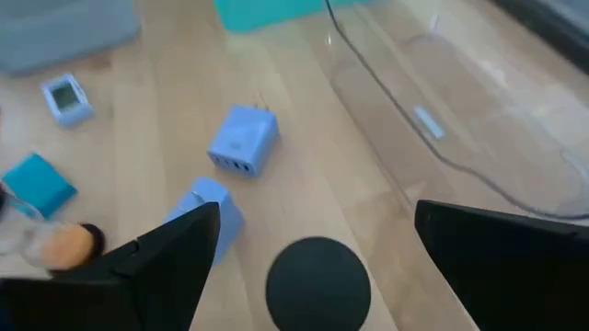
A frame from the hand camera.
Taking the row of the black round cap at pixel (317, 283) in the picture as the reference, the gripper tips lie above it.
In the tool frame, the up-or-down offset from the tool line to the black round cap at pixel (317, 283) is 1.6 inches down.
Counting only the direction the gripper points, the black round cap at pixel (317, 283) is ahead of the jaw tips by 0.3 inches.
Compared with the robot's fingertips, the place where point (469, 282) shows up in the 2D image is lower.
